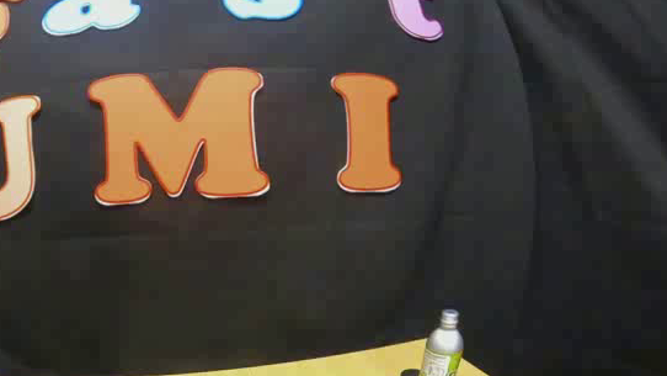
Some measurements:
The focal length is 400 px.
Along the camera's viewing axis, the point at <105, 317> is 705 mm out.
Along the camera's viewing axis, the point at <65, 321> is 673 mm out.
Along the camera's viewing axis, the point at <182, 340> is 758 mm out.
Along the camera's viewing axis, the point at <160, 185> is 779 mm out.
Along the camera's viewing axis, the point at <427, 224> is 988 mm out.
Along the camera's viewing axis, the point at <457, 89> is 1066 mm out.
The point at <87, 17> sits 760 mm from the camera.
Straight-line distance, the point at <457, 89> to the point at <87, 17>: 944 mm.
